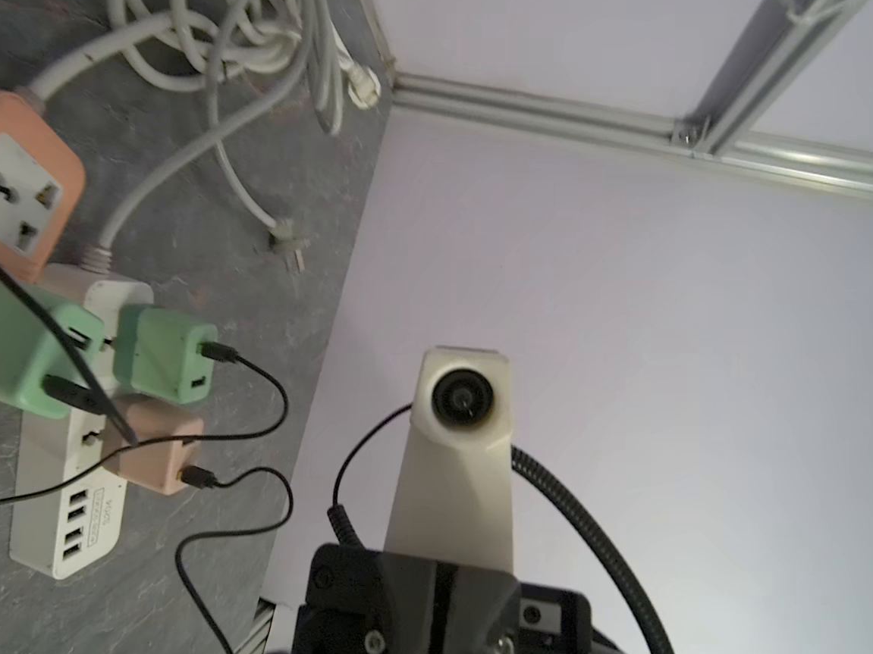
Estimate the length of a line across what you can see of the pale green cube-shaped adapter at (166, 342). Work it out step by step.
Real span ≈ 4.4 cm
Endpoints: (154, 396), (174, 311)
Apparent span = √((174 − 154)² + (396 − 311)²) = 87 px
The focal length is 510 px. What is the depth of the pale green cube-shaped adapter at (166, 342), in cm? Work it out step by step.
Depth = focal length × real span / apparent span = 510 × 4.4 / 87 = 25.8 cm
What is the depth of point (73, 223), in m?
0.266
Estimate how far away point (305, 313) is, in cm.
59.9
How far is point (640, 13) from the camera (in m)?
0.484
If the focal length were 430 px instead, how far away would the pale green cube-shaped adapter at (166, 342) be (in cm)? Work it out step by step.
Depth = focal length × real span / apparent span = 430 × 4.4 / 87 = 21.7 cm
